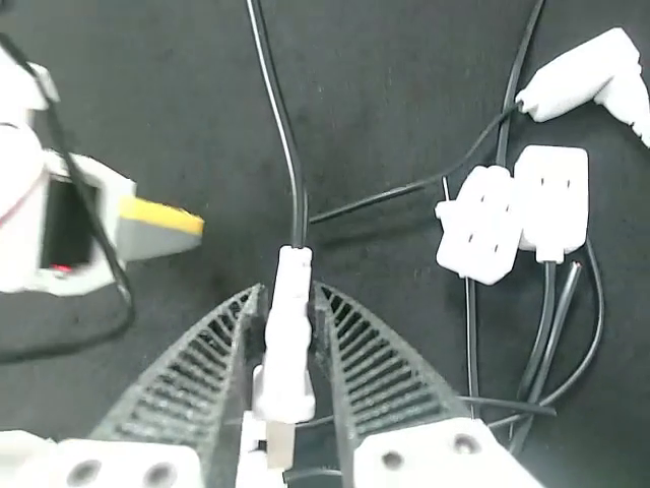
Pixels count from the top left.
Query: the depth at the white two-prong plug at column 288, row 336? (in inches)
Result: 4.7 in
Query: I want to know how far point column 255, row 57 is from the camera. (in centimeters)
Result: 29.7 cm
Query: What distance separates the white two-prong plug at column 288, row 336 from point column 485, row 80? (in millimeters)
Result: 213 mm
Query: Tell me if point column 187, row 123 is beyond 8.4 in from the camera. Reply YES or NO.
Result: YES
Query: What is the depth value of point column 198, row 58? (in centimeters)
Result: 30.6 cm
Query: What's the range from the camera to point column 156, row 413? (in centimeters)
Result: 8.4 cm
